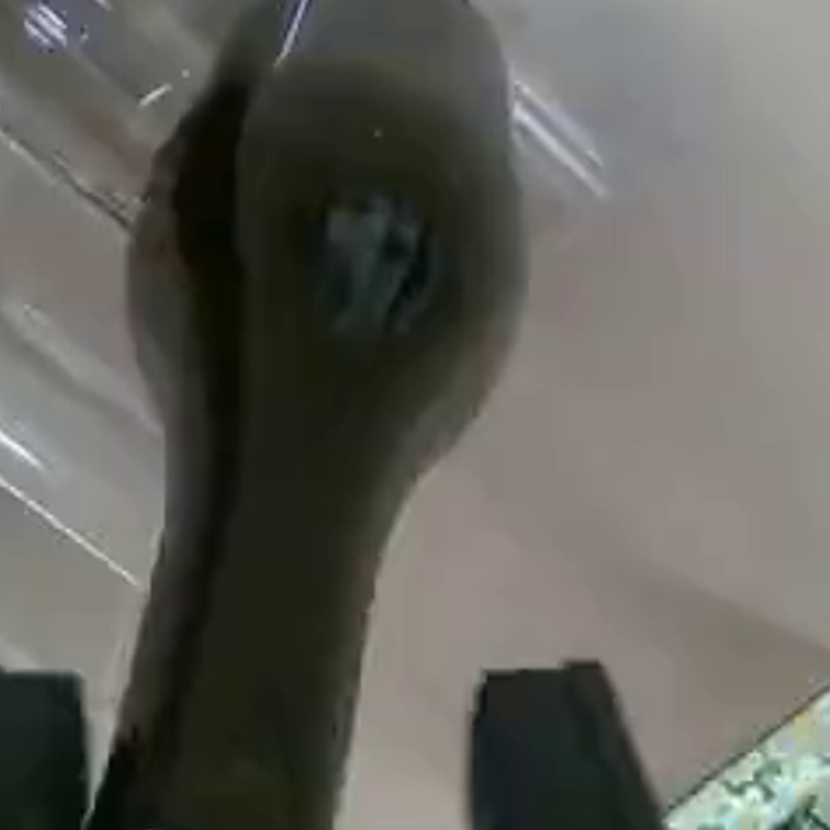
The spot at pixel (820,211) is 0.0cm above the table.
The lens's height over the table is 41.9cm.
